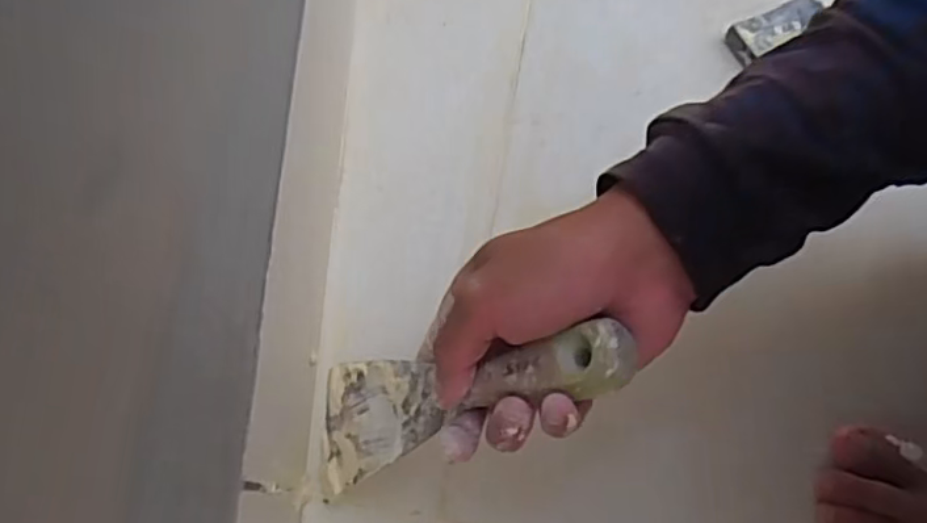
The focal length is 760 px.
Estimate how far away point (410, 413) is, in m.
0.356
